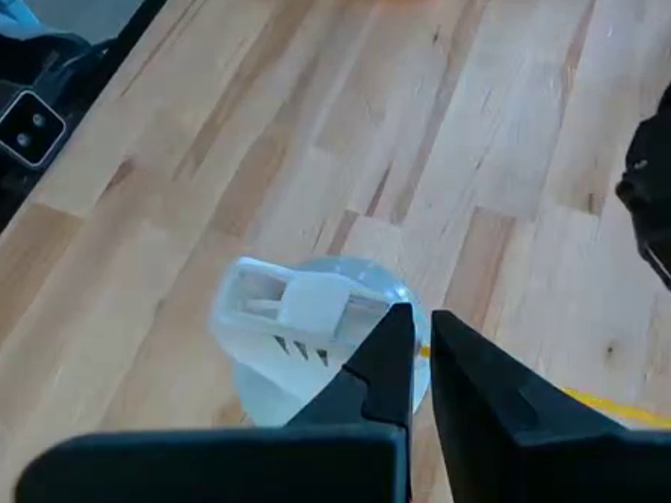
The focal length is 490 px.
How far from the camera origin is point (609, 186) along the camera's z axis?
0.339 meters

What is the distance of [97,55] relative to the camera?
1.407 ft

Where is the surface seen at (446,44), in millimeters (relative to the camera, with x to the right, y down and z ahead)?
(94, -175, 402)

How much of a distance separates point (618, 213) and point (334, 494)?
361 mm

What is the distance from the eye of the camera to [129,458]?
37mm

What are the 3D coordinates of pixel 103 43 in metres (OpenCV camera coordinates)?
(-0.197, -0.179, 0.437)

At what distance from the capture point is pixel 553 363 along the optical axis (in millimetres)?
300

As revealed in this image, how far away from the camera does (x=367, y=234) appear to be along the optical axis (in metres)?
0.347

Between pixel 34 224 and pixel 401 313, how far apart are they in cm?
36.8

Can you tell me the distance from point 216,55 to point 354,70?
4.68 inches

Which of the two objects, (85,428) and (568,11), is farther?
(568,11)

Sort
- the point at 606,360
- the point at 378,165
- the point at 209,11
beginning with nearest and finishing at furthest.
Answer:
the point at 606,360
the point at 378,165
the point at 209,11

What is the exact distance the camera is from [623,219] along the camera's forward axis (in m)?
0.328

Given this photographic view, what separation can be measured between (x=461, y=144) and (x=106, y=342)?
0.940 ft

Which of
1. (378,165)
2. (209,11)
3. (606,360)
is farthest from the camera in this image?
(209,11)

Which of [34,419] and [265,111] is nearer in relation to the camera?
[34,419]

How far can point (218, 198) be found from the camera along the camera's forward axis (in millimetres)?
372

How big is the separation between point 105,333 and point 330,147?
8.04 inches

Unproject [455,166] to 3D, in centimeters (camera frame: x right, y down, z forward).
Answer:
(9.1, -6.3, 35.9)

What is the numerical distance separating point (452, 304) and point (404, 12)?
26.4cm

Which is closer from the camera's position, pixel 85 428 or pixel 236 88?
pixel 85 428

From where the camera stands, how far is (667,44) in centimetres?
37.9

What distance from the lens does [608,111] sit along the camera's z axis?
1.188 ft
